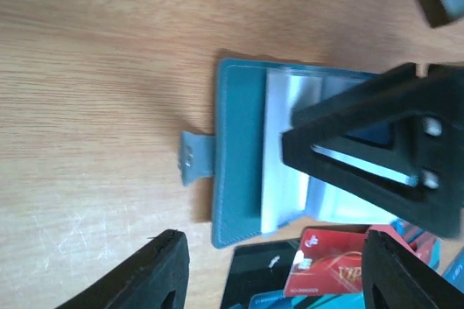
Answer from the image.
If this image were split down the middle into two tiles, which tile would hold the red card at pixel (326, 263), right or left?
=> right
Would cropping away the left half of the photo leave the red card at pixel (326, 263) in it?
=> yes
